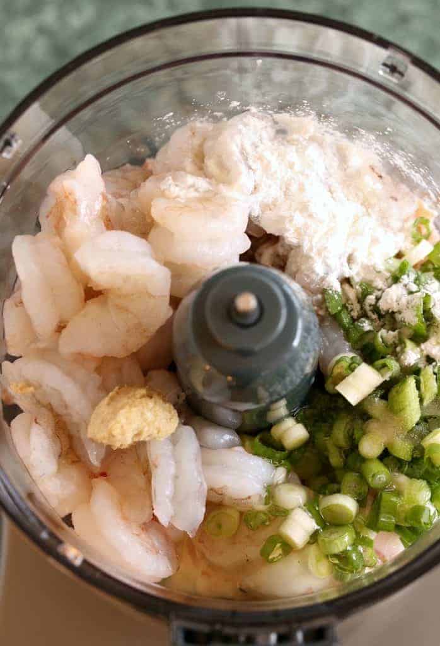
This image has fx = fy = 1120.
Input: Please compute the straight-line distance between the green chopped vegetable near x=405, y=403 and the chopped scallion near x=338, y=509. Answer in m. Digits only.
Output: 0.047
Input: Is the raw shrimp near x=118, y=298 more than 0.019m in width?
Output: yes
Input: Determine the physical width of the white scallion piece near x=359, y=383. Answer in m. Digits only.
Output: 0.010
